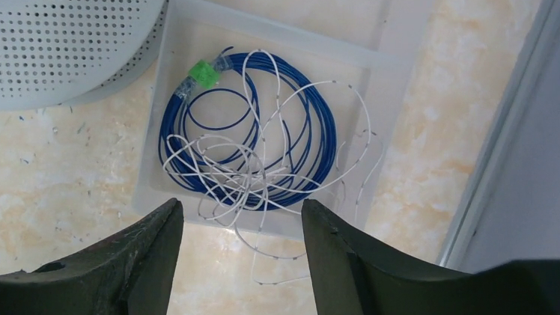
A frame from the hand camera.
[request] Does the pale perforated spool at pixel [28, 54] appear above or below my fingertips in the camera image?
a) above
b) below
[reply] a)
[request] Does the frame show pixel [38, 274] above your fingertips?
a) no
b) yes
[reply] a)
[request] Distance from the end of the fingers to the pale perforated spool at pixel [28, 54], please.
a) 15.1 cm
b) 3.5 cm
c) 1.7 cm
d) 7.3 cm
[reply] a)
